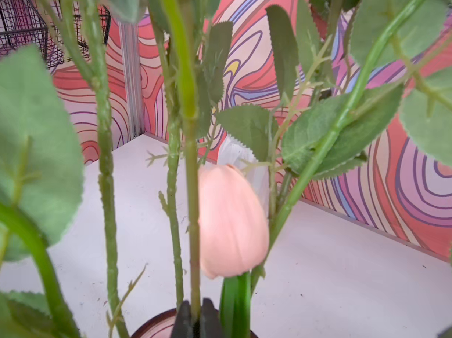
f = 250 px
Question: If both were identical tools, which would look smaller to this wrist camera, the vase at [151, 337] or the stem at [411, 7]?
Answer: the vase

Question: From the viewpoint of someone facing the lens, which side is the vase at [151, 337] on when compared to the stem at [411, 7], left or right?
Answer: right

Question: In this frame rotated by 180 degrees, is the stem at [411, 7] to the right or left of the vase at [151, 337]?
Answer: left

Question: Rotate this image 180 degrees: would the stem at [411, 7] then appear lower than the vase at [151, 337]?
Answer: yes

